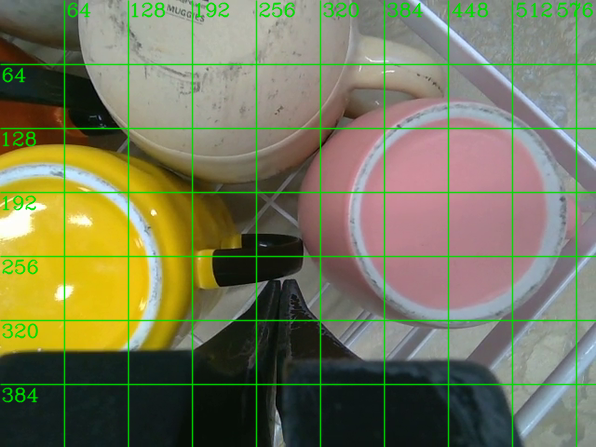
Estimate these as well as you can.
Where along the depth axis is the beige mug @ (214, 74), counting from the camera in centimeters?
10.3 centimetres.

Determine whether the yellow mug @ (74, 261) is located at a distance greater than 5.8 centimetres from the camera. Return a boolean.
True

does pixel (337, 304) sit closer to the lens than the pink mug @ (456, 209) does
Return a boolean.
False

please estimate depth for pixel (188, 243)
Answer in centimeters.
11.7 centimetres.

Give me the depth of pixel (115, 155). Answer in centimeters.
11.6 centimetres.

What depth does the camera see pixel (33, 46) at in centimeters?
22.6 centimetres.

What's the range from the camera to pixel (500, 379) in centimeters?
24.9 centimetres.

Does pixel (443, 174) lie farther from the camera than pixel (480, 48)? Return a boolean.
False

